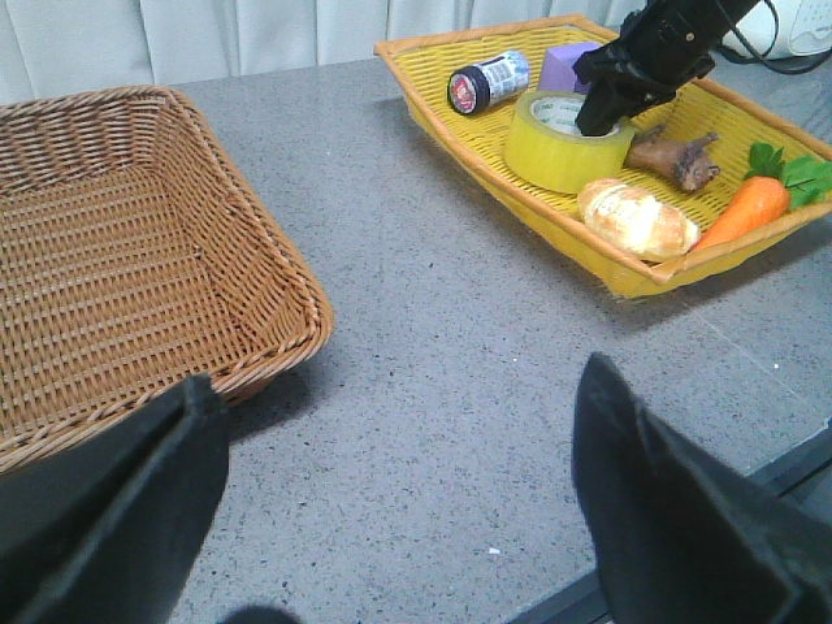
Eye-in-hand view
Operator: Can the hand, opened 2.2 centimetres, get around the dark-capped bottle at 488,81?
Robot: no
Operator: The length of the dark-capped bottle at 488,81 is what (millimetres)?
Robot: 94 millimetres
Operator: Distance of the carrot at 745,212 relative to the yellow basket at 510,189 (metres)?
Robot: 0.192 metres
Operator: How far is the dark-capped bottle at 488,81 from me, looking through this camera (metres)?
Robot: 0.649 metres
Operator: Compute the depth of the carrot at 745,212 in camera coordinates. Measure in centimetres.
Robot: 50.7 centimetres
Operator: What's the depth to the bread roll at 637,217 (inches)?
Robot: 18.5 inches
